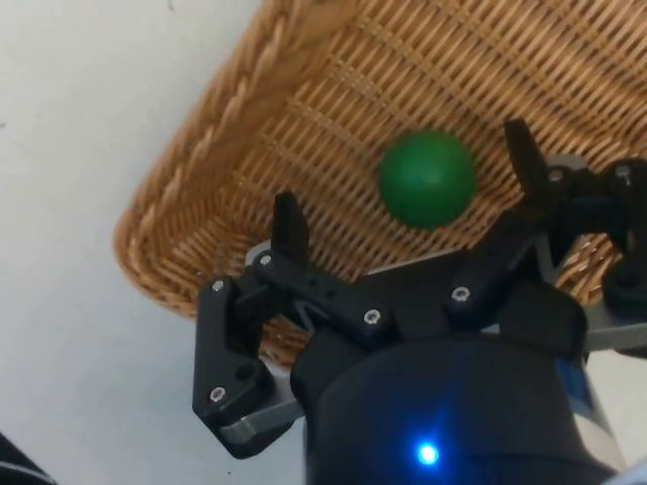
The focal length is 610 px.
1. Suppose a robot drags the green ball a little to the left. Relative to the image, is that away from the centre or toward the centre?
A: away from the centre B: toward the centre
B
2. After flipping this image so left swaps with right, is the green ball on the left or right?
A: right B: left
B
